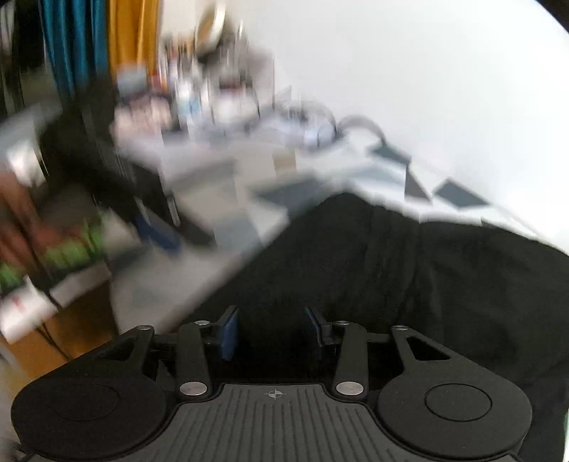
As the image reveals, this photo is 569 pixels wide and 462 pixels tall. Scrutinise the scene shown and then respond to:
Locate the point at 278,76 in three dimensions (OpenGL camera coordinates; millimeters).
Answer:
(23, 583, -774)

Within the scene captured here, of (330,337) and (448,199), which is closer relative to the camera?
(330,337)

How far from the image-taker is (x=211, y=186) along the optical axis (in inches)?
18.63

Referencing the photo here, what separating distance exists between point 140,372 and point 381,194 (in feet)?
1.487

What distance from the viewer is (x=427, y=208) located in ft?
1.312

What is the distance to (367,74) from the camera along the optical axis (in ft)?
1.733

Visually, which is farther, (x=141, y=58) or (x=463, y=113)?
(x=141, y=58)

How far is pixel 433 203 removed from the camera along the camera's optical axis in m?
0.412

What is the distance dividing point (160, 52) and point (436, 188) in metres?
1.368

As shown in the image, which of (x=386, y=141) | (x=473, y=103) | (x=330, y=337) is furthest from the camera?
(x=386, y=141)

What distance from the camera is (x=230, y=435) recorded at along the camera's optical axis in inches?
1.66

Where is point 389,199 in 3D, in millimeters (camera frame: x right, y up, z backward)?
(199, 82, -418)

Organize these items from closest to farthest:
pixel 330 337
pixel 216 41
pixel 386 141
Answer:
pixel 330 337 → pixel 386 141 → pixel 216 41

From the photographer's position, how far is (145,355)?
0.219 ft

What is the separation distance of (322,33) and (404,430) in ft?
2.684

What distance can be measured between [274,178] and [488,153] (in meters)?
0.443

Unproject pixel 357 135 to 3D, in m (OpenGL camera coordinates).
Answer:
(0.227, 0.300, -0.643)

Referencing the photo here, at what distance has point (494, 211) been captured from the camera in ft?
1.277

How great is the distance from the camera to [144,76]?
39.95 inches

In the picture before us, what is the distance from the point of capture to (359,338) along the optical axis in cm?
8.0

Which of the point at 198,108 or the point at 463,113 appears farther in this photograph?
the point at 198,108

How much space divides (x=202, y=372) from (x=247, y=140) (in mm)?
684

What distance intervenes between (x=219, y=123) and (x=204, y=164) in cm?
36.0
